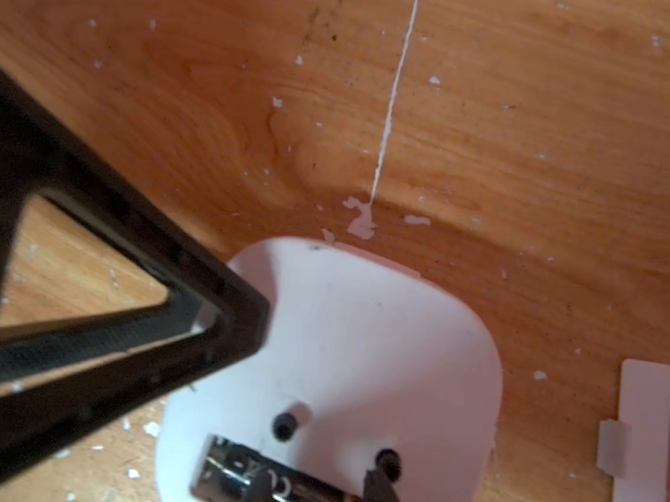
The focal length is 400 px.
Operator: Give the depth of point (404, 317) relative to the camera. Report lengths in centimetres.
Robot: about 12.1 cm
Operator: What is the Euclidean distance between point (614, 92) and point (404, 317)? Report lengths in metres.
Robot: about 0.123 m
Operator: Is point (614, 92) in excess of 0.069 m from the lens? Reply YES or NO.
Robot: YES
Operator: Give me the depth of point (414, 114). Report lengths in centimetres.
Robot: about 16.2 cm
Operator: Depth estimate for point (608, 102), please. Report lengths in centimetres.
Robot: about 16.0 cm
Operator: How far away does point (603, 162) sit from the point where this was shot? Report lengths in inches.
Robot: about 6.2 in
